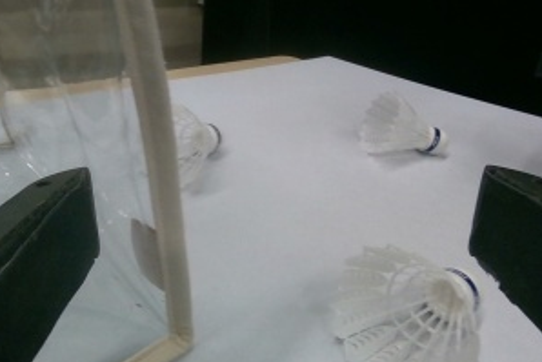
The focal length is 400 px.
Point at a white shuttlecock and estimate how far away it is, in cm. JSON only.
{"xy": [395, 131], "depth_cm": 37.4}
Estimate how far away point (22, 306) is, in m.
0.064
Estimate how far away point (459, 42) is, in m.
0.738
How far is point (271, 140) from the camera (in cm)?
37.9
